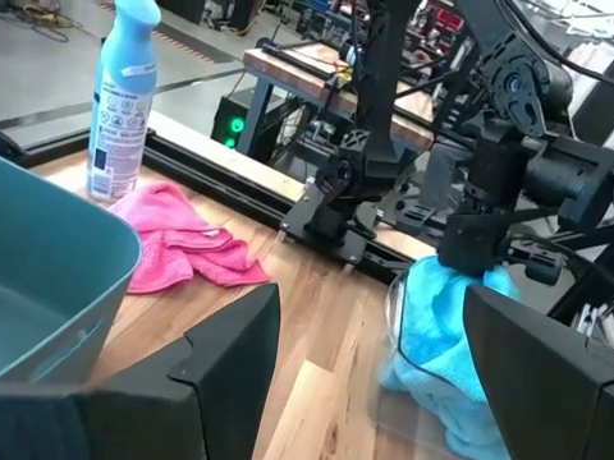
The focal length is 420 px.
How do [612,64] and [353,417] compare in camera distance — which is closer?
[353,417]

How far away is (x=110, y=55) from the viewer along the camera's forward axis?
45.6cm

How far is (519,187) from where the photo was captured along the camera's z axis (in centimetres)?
39.3

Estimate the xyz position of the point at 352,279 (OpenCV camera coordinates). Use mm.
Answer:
(66, 71, 594)

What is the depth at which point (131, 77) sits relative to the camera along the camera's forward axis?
1.522 ft

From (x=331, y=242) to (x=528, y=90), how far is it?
0.33m

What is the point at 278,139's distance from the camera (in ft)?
8.00

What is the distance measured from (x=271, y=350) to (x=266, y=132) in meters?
2.06

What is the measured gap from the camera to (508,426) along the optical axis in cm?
8.2

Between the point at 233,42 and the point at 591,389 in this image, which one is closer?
the point at 591,389

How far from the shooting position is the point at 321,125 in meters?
2.88

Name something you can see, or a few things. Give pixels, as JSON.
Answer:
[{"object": "light blue towel", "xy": [453, 318]}]

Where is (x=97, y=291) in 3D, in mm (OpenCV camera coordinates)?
(-174, 52, 359)

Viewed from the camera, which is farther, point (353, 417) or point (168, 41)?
point (168, 41)

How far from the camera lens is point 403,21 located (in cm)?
51.1

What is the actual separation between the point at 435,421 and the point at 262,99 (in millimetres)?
1497

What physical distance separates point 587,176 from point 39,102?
2.94 meters

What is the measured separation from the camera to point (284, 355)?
1.436 ft
